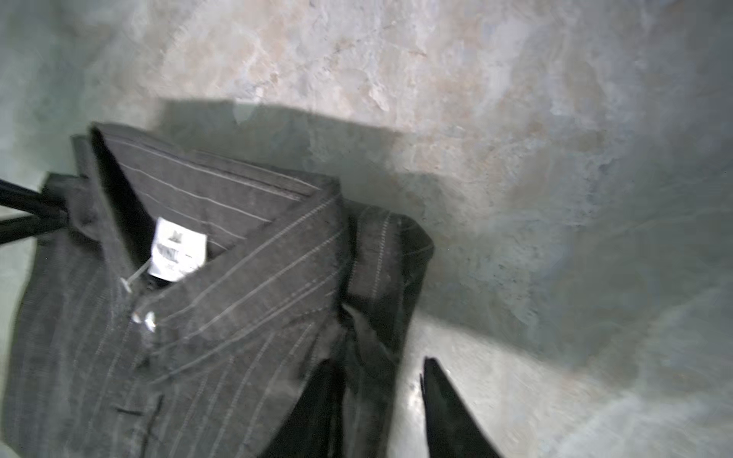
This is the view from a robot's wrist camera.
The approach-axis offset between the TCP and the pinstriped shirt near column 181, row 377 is 2.9 centimeters.
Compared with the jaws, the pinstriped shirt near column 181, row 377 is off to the left.
